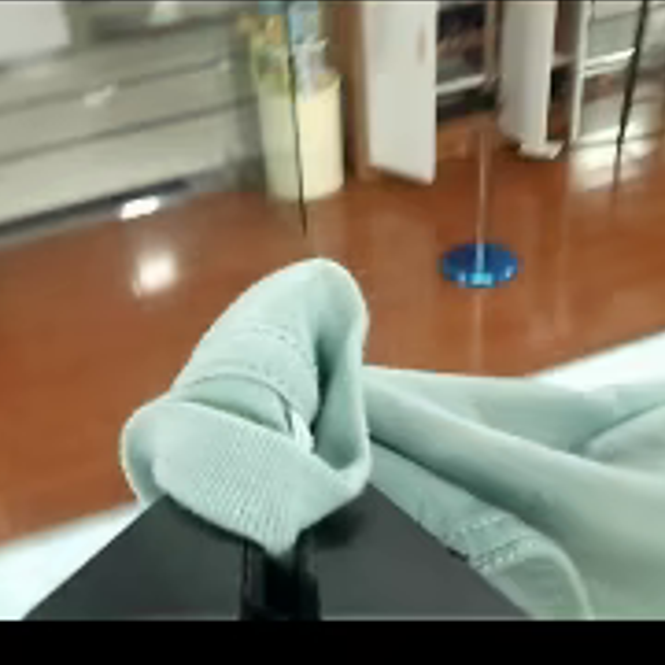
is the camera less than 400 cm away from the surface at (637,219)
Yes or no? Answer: Yes
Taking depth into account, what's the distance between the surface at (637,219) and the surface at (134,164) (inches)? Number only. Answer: 53.9
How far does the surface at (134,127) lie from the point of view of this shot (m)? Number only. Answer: 2.362
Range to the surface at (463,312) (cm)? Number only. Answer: 210.4
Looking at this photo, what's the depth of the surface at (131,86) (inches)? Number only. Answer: 90.5
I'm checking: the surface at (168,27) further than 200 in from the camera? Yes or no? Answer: No
